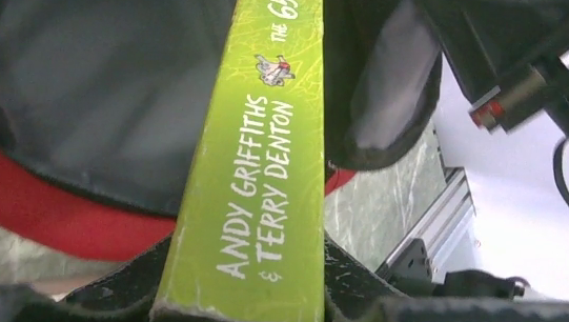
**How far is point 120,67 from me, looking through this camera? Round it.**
As far as I can tell, point 120,67 is 33 cm from the camera.

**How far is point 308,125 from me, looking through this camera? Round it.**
As far as I can tell, point 308,125 is 9 cm from the camera.

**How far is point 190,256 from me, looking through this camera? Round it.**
As far as I can tell, point 190,256 is 7 cm from the camera.

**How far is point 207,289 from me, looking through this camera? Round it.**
As far as I can tell, point 207,289 is 6 cm from the camera.

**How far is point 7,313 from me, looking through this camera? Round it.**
As far as I can tell, point 7,313 is 3 cm from the camera.

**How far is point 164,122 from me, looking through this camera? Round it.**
As far as I can tell, point 164,122 is 35 cm from the camera.

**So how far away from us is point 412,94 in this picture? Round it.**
The distance between the lens and point 412,94 is 29 cm.

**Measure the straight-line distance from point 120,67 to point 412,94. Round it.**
The vector from point 120,67 to point 412,94 has a length of 21 cm.

